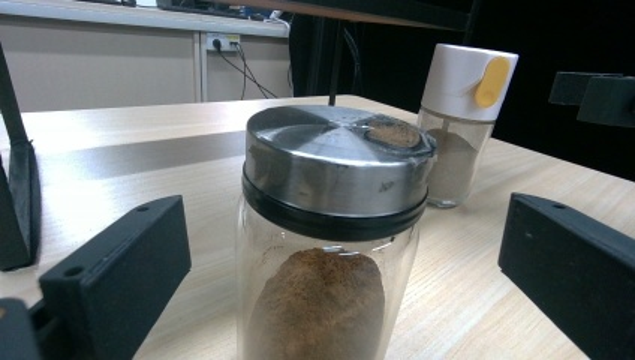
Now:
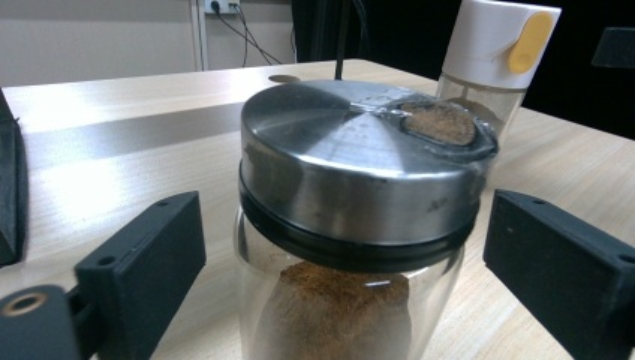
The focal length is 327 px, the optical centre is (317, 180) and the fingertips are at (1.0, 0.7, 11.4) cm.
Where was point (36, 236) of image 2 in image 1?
[48, 243]
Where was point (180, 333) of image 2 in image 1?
[179, 328]
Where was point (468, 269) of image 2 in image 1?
[442, 280]
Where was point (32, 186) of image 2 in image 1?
[44, 200]
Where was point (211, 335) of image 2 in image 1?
[208, 330]
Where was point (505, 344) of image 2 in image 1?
[474, 343]
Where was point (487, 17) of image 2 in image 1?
[455, 59]
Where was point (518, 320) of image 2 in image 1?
[487, 323]
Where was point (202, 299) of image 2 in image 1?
[201, 300]
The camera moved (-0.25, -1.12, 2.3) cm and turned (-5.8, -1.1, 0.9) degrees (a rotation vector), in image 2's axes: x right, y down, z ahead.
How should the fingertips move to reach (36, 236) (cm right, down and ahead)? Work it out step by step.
Same point in image 1: (48, 243)
Lens distortion: small
Without the rotation = (48, 243) rotated by (5.8, 1.1, -0.9) degrees = (63, 213)
Parallax in x = 63 - 36 = 27 px
Pixels from centre = 63 - 317 = -254 px
Depth = (focal length * move right - pixels from centre * move ahead) / parallax = (327 * (-0.25) - (-254) * 2.3) / 27 = (-81.75 - (-584.2)) / 27 = 502.45 / 27 = 18.6 cm
Right of the camera ≈ -16.2 cm
Down from the camera ≈ 3.2 cm
Offset = (right, down, depth) - fingertips = (-16.2, 3.2, 18.6) - (1.0, 0.7, 11.4) = (-17.2, 2.5, 7.2) cm
Would closing now pinch that exact spot? no
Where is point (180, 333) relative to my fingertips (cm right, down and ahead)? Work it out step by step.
Same point in image 1: (179, 328)
Lens distortion: small
Without the rotation = (179, 328) rotated by (5.8, 1.1, -0.9) degrees = (194, 291)
Parallax in y = 291 - 333 = -42 px
Pixels from centre = 291 - 180 = 111 px
Depth = (focal length * move down - pixels from centre * move ahead) / parallax = (327 * (-1.12) - 111 * 2.3) / (-42) = (-366.24 - 255.3) / (-42) = -621.54 / (-42) = 14.8 cm
Right of the camera = (x - centre x) * depth / focal length = (180 - 317) * 14.8 / 327 = -6.2 cm
Down from the camera = (y - centre y) * depth / focal length = (333 - 180) * 14.8 / 327 = 6.9 cm
Offset = (right, down, depth) - fingertips = (-6.2, 6.9, 14.8) - (1.0, 0.7, 11.4) = (-7.2, 6.2, 3.4) cm
Would closing now pinch that exact spot? no
